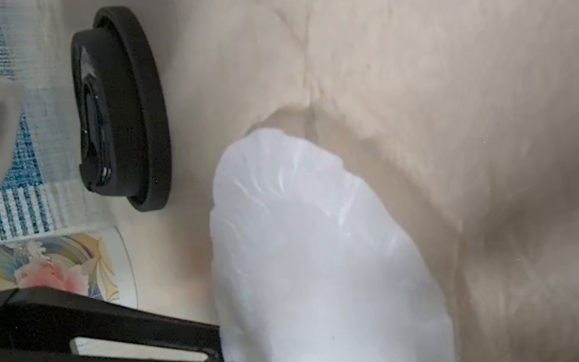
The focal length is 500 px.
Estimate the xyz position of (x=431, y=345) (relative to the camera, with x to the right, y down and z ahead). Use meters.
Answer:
(0.031, 0.033, 0.101)

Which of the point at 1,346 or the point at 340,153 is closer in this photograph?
the point at 340,153

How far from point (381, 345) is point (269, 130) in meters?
0.066

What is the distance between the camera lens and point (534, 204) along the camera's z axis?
0.075 m

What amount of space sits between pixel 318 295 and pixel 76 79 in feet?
0.619

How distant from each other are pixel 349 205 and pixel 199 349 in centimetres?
10.7

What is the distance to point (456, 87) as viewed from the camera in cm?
8.7

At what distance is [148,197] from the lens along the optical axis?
0.251m

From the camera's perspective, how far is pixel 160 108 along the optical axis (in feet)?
0.760

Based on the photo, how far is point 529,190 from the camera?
76mm

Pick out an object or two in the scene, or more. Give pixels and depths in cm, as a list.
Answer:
- black lid (121, 107): 23.6 cm

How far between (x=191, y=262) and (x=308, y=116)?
0.130m

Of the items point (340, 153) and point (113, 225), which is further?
point (113, 225)

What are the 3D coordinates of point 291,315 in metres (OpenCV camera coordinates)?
(0.001, 0.040, 0.157)

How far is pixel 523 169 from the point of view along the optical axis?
7.6cm

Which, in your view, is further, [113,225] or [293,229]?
[113,225]

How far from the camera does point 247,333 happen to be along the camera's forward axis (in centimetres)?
19.1

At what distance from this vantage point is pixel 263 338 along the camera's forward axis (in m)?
0.178
